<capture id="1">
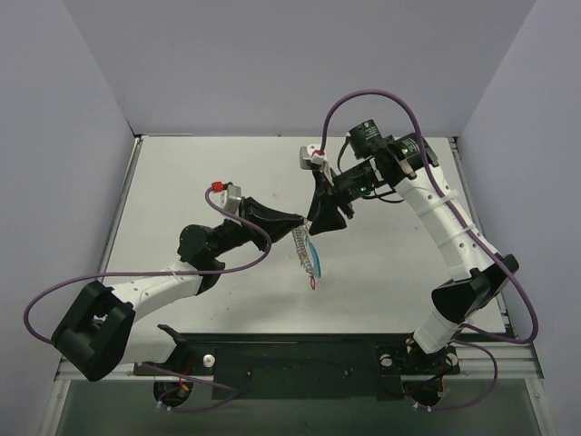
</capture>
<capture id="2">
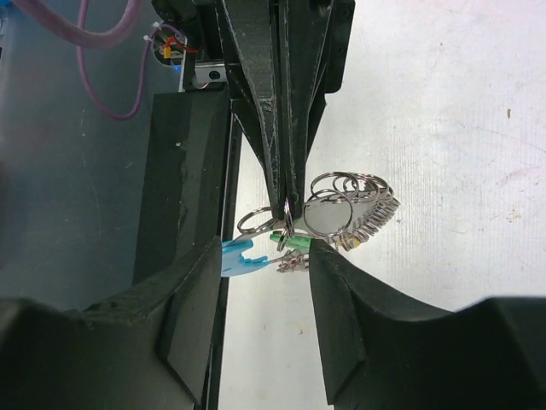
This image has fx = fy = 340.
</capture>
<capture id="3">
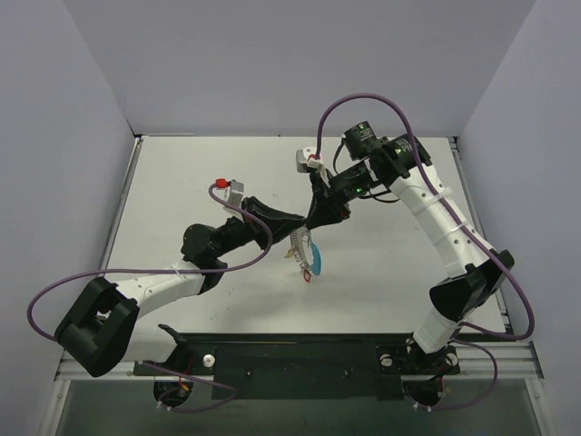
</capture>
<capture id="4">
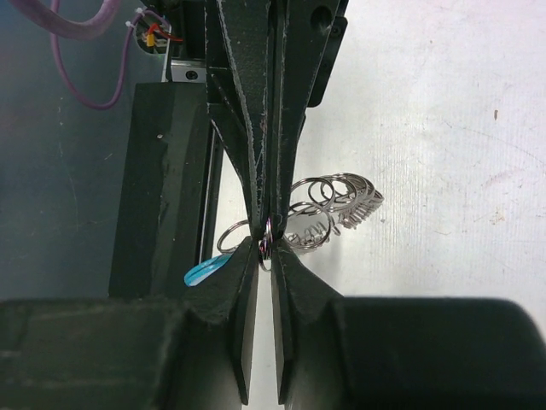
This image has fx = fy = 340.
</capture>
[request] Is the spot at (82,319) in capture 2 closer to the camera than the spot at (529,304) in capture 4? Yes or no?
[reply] Yes
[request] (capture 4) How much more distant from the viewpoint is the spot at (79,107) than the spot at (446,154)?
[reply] 14.4 cm
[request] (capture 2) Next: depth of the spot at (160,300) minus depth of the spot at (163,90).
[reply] -47.0 cm
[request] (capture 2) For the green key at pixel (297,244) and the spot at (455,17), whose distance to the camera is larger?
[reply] The spot at (455,17)
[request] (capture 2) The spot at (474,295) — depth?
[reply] 38.9 cm
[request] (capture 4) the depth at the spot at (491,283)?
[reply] 38.1 cm
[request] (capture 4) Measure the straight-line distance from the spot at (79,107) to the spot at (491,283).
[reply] 64.7 cm
